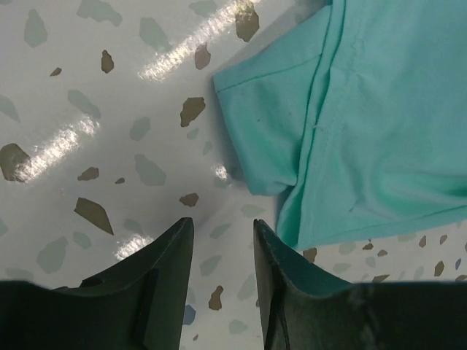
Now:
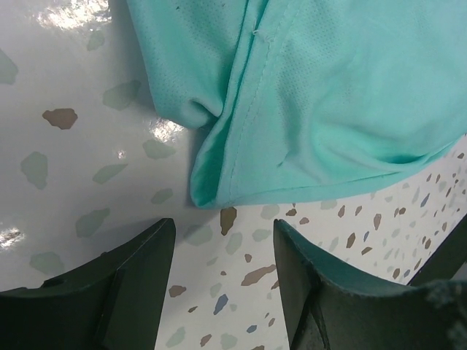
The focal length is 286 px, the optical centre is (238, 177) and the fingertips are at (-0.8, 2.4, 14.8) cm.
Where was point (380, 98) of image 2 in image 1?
[440, 146]
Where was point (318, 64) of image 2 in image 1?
[372, 135]
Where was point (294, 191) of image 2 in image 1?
[367, 229]
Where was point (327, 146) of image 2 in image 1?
[395, 191]
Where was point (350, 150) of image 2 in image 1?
[418, 191]
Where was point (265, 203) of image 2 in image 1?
[342, 242]
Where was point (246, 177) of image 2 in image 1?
[322, 225]
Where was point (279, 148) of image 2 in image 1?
[347, 198]
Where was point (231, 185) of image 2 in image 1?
[309, 233]
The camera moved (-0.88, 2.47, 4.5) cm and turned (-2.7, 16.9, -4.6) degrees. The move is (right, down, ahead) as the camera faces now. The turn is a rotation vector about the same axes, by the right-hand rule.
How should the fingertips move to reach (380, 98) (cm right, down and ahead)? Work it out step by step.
Same point in image 1: (440, 146)
Lens distortion: small
With the camera's turn undone = (440, 146) rotated by (2.7, -16.9, 4.6) degrees = (335, 149)
Parallax in y = 149 - 98 = 51 px
Pixels from centre = 149 - 177 = -28 px
Depth = (focal length × move down - pixels from centre × move ahead) / parallax = (286 × 2.47 - (-28) × 4.5) / 51 = (706.42 - (-126)) / 51 = 832.42 / 51 = 16.3 cm
Right of the camera = (x - centre x) × depth / focal length = (380 - 238) × 16.3 / 286 = 8.1 cm
Down from the camera = (y - centre y) × depth / focal length = (98 - 177) × 16.3 / 286 = -4.5 cm
Offset = (right, down, depth) - fingertips = (8.1, -4.5, 16.3) - (-0.8, 2.4, 14.8) = (8.9, -6.9, 1.5) cm
Between the fingers? no
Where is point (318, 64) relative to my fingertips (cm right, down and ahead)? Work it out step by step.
Same point in image 1: (372, 135)
Lens distortion: small
With the camera's turn undone = (372, 135) rotated by (2.7, -16.9, 4.6) degrees = (283, 132)
Parallax in y = 132 - 64 = 68 px
Pixels from centre = 132 - 177 = -45 px
Depth = (focal length × move down - pixels from centre × move ahead) / parallax = (286 × 2.47 - (-45) × 4.5) / 68 = (706.42 - (-202.5)) / 68 = 908.92 / 68 = 13.4 cm
Right of the camera = (x - centre x) × depth / focal length = (318 - 238) × 13.4 / 286 = 3.7 cm
Down from the camera = (y - centre y) × depth / focal length = (64 - 177) × 13.4 / 286 = -5.3 cm
Offset = (right, down, depth) - fingertips = (3.7, -5.3, 13.4) - (-0.8, 2.4, 14.8) = (4.5, -7.7, -1.4) cm
Between the fingers? no
